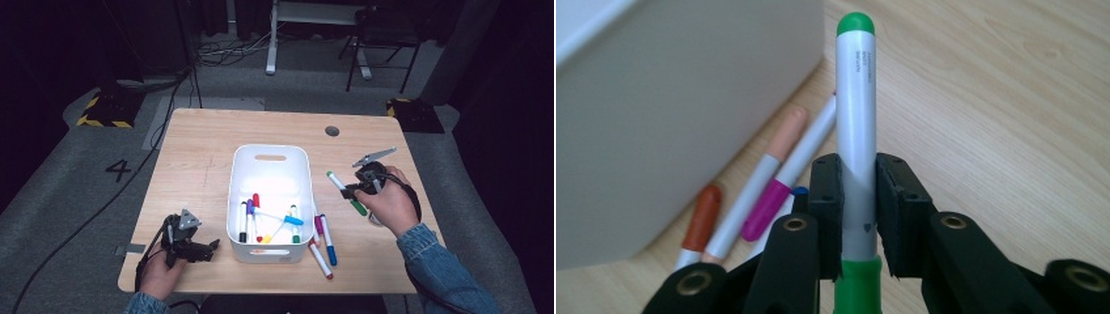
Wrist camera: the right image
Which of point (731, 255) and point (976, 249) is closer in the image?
point (976, 249)

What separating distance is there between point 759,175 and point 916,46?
174 millimetres

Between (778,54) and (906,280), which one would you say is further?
(906,280)

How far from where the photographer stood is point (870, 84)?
0.342ft

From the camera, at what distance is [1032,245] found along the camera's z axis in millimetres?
200

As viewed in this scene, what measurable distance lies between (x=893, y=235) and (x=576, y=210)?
14.2cm

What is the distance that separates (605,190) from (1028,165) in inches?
10.65

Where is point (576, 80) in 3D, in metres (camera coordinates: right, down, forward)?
(-0.083, -0.025, 0.091)

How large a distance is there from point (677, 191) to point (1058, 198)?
26.9 cm

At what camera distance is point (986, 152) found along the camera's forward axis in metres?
0.22

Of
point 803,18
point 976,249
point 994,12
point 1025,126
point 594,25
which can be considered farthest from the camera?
point 994,12

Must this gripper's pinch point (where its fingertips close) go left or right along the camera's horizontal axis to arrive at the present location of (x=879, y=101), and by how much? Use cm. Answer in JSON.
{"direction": "right", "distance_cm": 3.0}

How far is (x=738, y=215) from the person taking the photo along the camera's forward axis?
20.2cm

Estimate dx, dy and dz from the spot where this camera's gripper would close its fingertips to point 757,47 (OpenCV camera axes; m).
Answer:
(-0.050, -0.066, 0.043)

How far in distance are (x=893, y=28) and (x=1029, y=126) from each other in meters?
0.14

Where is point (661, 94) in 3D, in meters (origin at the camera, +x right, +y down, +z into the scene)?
(-0.074, -0.027, 0.122)

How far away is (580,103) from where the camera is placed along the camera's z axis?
9.7cm

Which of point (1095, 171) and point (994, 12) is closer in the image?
point (1095, 171)

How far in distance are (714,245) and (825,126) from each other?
0.384 feet

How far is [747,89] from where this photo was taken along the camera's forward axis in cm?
17.3

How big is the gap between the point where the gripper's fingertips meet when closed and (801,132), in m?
0.12

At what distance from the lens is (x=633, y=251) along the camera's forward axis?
19.3 centimetres

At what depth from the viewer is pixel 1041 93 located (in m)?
0.23

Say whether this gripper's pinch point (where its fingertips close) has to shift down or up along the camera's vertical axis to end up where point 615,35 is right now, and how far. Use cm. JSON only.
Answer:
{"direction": "up", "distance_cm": 4.6}

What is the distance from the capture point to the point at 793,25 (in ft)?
0.56

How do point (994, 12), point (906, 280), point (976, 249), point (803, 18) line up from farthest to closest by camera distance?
point (994, 12) → point (906, 280) → point (803, 18) → point (976, 249)

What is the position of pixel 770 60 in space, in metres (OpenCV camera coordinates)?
(-0.038, -0.059, 0.173)
